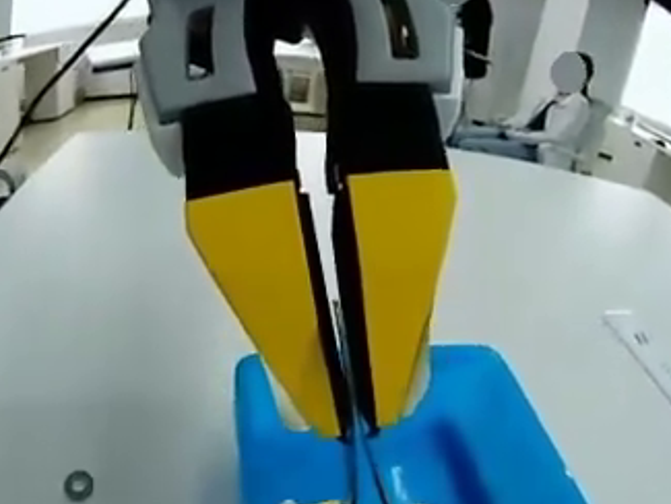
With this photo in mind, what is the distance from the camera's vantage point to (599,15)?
3089 millimetres

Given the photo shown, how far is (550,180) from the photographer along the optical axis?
26.66 inches

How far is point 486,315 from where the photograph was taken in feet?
1.013

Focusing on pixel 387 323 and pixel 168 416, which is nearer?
pixel 387 323

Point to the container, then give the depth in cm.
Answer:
[510,469], 16.3 cm

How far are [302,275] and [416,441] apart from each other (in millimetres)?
162

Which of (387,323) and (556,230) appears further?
(556,230)

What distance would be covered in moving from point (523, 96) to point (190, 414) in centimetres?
455.2

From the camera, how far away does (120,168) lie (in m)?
0.469

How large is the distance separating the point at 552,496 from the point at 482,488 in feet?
0.148

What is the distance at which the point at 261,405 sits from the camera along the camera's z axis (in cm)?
16.9

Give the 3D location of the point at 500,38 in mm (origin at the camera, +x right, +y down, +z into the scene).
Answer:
(1582, -2218, 3820)

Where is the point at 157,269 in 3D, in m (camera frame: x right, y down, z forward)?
(-0.132, 0.010, 0.305)

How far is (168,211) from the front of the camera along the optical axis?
1.265ft

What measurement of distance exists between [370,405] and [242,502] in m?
0.125

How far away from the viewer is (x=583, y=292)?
365 mm

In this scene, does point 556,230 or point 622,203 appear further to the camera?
point 622,203

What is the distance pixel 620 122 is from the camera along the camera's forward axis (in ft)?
8.882
